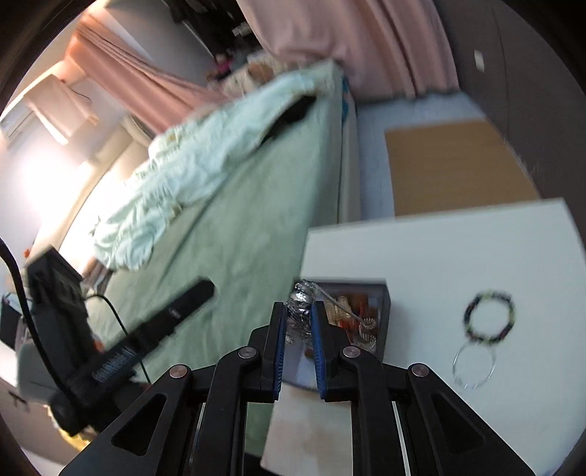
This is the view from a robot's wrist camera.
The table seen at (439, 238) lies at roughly 24.7 cm from the camera.
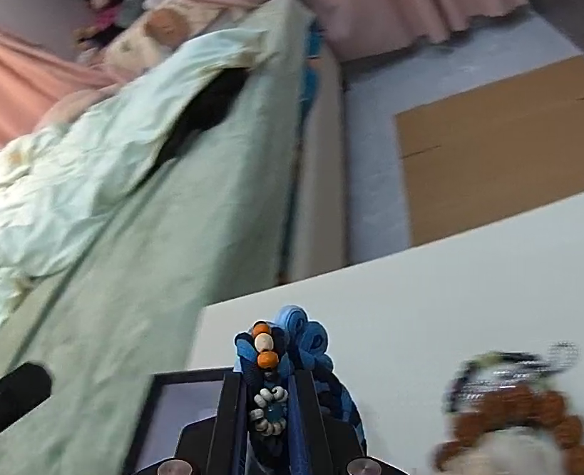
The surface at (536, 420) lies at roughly 18.4 cm from the camera.
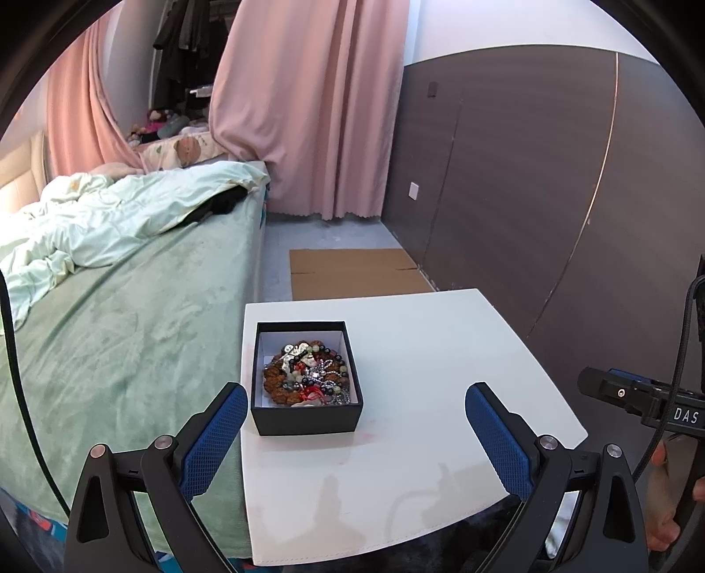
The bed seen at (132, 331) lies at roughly 32.2 cm from the camera.
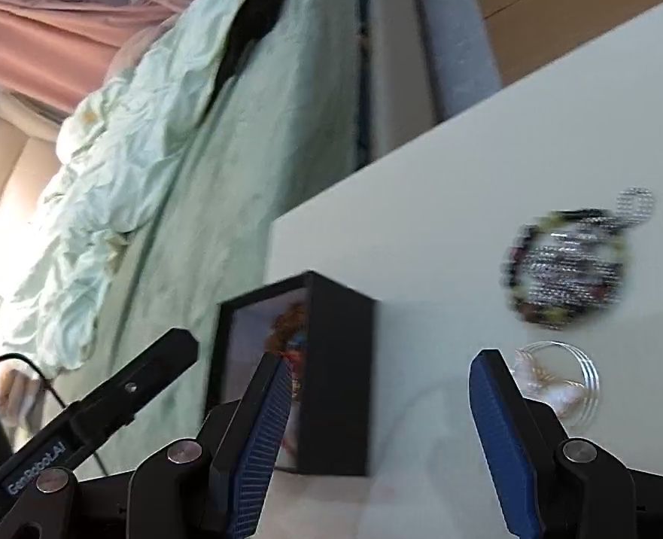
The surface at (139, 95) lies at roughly 117.6 cm from the camera.
